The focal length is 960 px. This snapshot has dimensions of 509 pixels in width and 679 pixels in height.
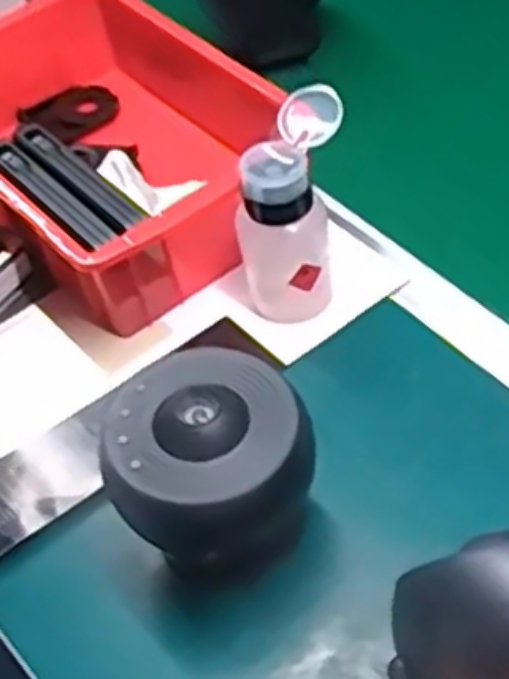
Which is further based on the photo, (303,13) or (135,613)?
(303,13)

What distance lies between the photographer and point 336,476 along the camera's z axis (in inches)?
24.01

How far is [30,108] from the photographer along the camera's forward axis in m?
0.872

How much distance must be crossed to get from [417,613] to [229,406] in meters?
0.151

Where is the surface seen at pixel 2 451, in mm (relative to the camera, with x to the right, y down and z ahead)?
(-165, 76, 656)

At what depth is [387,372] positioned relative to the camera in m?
0.644

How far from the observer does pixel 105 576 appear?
584mm

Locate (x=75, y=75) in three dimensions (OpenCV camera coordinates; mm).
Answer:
(-146, -216, 877)

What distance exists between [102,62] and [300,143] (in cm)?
30.8

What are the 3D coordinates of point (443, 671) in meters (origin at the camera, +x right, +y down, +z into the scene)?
(0.086, 0.152, 0.418)

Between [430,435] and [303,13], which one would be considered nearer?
[430,435]

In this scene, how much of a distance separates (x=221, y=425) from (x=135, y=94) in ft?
1.518

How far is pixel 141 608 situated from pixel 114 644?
28 mm

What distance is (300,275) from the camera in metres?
0.660

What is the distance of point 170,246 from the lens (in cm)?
70.5

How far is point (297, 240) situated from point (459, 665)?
336 millimetres

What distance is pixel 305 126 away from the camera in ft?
2.125

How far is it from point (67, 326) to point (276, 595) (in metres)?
0.274

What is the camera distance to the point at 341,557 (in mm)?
574

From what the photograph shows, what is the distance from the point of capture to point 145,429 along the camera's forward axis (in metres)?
0.515
